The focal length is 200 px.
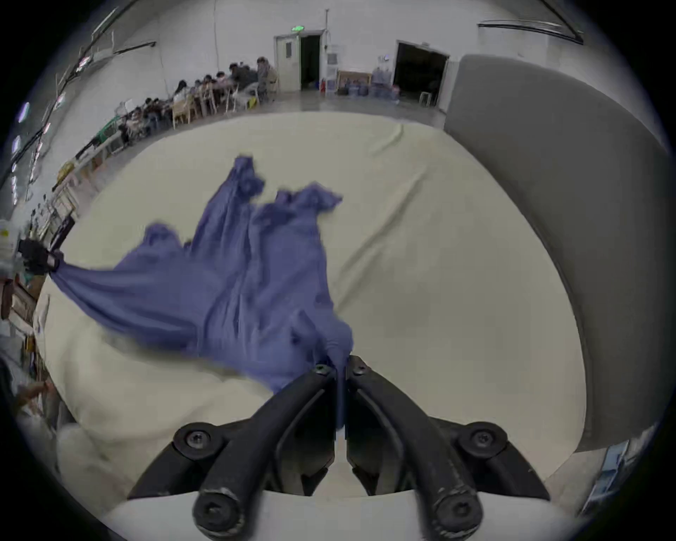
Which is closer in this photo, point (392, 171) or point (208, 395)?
point (208, 395)

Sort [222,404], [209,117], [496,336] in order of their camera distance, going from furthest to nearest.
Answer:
[209,117]
[496,336]
[222,404]

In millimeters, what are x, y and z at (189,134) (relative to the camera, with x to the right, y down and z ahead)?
(-864, -792, 765)

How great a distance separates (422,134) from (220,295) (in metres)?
0.950

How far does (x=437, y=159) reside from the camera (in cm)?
53.5

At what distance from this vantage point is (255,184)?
38.5 cm

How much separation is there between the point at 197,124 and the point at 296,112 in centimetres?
402.3

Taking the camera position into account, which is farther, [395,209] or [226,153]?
[226,153]

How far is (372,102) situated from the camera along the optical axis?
12.524 ft

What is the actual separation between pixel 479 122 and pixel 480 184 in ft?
1.274

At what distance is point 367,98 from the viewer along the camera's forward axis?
4141 mm

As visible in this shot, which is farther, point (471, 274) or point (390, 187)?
point (390, 187)

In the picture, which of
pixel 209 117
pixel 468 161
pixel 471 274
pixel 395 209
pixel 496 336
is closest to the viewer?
pixel 496 336

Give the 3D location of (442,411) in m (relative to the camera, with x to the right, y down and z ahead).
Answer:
(0.124, 0.167, 0.177)

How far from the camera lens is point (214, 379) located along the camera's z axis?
0.185 metres

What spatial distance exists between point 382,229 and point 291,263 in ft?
0.530

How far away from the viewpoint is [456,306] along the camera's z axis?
255 millimetres

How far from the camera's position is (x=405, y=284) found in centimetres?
27.1

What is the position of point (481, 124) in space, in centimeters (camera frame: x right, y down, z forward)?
(58.8, -60.2, 53.1)

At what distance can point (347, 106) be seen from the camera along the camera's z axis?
3.158 metres

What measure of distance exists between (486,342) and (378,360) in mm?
166

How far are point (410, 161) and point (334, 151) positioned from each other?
21.9 cm

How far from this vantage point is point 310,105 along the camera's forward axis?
10.365 ft
